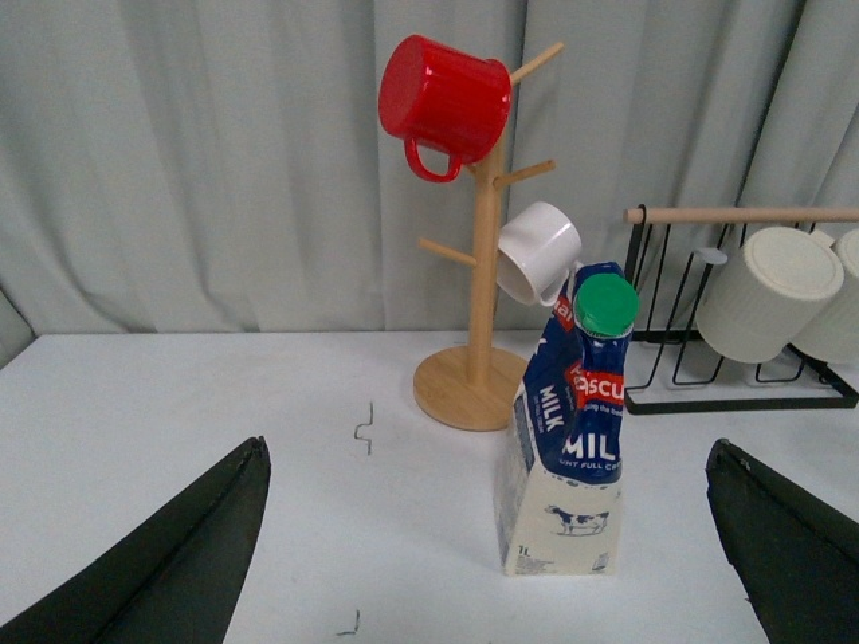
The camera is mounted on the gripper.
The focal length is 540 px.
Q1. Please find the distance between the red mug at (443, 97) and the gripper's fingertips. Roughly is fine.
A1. about 29 centimetres

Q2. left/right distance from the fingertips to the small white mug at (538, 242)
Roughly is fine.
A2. 8 centimetres to the right

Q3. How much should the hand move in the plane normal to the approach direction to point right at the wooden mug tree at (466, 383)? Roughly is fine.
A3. 3 centimetres to the right, then 23 centimetres down

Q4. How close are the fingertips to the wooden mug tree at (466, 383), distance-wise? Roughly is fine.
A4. about 42 centimetres

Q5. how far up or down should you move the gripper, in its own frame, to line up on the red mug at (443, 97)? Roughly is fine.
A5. 3 centimetres up

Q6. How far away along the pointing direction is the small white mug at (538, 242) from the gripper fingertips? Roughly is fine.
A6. about 35 centimetres

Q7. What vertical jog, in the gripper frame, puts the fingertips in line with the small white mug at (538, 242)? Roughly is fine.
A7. 9 centimetres down

